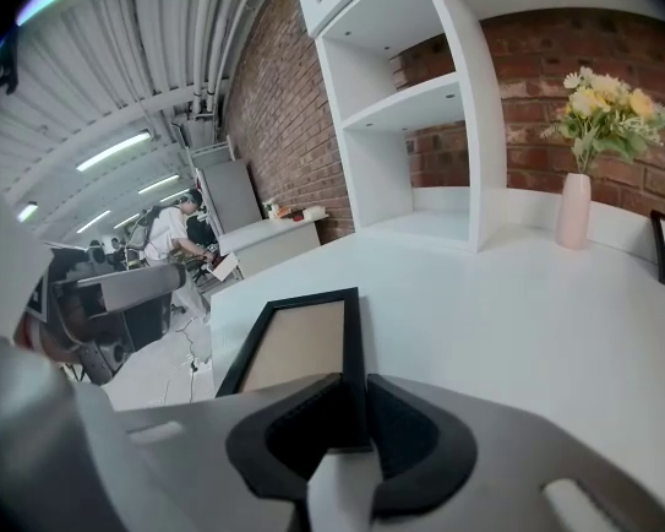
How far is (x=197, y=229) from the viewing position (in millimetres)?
2765

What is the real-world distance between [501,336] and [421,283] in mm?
106

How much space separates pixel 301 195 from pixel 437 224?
1118mm

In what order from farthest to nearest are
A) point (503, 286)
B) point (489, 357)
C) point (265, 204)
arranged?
point (265, 204)
point (503, 286)
point (489, 357)

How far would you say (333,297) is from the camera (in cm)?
18.0

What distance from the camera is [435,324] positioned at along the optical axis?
5.57 inches

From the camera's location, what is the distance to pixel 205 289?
268.0 cm

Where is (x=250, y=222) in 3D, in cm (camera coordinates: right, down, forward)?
(-98.0, -52.4, 214.5)

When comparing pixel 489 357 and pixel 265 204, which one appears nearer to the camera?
pixel 489 357

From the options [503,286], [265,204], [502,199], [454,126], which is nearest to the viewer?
[503,286]

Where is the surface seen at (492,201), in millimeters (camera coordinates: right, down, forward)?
(260, -115, 234)

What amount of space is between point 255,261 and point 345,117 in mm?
747

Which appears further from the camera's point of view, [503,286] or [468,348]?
[503,286]

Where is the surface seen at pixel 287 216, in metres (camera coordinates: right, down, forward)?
(-0.352, -0.384, 1.417)

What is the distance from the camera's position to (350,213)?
0.939 m

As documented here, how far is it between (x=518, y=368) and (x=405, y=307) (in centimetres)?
11.3

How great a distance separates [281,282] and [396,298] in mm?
192

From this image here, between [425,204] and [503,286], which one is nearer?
[503,286]

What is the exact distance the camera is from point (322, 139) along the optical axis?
0.865m

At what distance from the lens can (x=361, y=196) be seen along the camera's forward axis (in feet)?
1.384

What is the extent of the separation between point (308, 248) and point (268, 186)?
1.133 meters

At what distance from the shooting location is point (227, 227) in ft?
6.554

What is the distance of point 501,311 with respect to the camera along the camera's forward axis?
0.408ft
